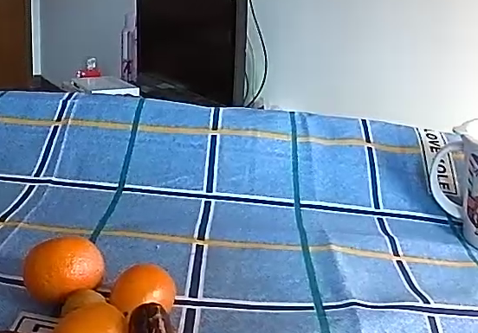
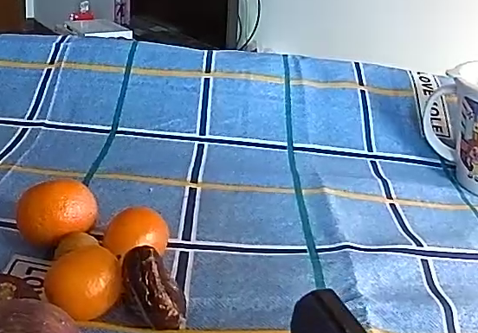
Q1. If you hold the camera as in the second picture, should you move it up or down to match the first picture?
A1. up

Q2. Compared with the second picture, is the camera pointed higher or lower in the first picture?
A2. higher

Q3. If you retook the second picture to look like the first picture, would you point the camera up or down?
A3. up

